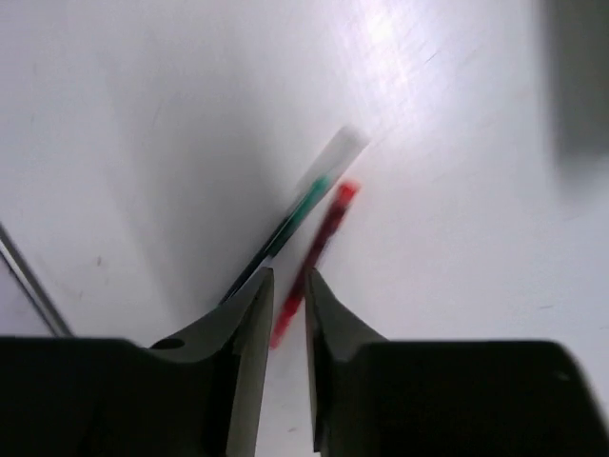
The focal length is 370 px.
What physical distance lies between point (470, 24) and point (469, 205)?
0.300 feet

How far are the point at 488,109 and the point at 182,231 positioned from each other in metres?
0.180

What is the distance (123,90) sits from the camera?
0.192 meters

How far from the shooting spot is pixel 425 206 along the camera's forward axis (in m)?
0.209

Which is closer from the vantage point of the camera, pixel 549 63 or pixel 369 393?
pixel 369 393

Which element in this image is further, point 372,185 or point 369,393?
point 372,185

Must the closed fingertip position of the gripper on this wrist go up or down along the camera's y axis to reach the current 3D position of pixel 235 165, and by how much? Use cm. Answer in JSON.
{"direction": "up", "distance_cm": 5.4}

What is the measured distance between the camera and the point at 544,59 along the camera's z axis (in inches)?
7.23

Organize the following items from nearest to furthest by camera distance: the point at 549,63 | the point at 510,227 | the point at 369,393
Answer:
the point at 369,393 → the point at 549,63 → the point at 510,227

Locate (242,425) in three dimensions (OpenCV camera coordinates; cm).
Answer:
(-1.3, 3.8, 7.4)

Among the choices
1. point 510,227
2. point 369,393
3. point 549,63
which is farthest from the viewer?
point 510,227

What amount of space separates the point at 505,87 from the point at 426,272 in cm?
10.8

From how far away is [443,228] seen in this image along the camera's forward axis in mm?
213

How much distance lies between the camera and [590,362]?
241 millimetres

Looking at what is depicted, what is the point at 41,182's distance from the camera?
0.209 metres

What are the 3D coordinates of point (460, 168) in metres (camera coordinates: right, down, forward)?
(0.084, -0.036, 0.202)

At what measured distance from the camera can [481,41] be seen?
18.1 centimetres

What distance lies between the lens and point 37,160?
205mm

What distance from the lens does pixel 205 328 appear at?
0.085m

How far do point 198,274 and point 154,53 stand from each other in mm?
122

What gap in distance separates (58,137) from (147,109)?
2.08 inches

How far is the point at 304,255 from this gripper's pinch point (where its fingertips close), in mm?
70

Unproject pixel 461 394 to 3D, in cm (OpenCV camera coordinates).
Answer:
(1.3, 1.4, 3.1)

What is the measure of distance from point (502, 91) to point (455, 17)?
0.145 feet

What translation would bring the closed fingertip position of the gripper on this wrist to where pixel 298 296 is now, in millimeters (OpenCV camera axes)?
(2, 21, 74)

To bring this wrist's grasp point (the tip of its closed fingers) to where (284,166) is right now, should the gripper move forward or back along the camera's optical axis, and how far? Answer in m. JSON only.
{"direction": "forward", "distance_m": 0.054}

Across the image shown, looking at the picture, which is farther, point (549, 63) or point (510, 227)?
point (510, 227)
